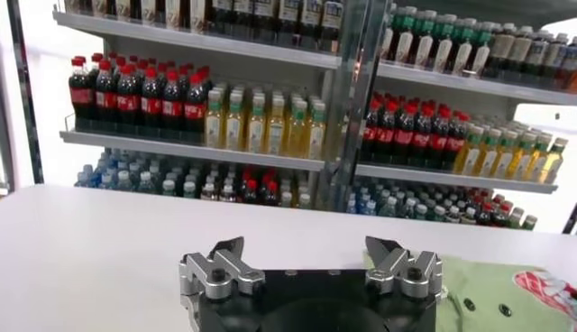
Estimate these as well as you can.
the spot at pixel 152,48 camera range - 120.7 centimeters
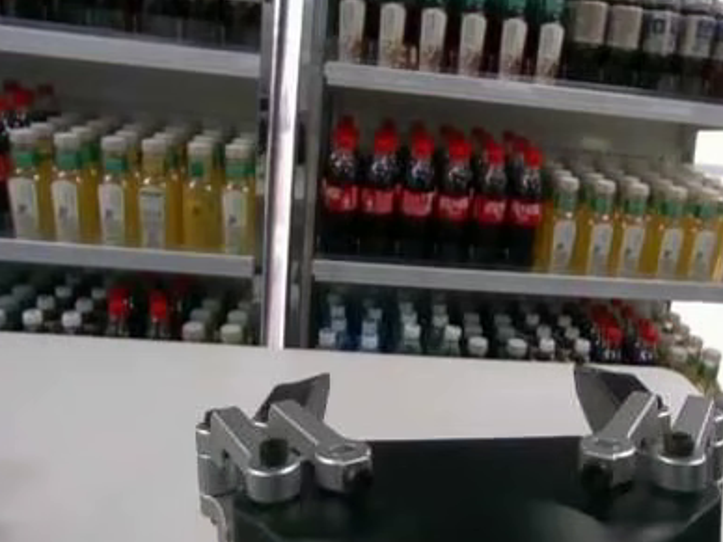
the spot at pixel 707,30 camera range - 107.2 centimeters
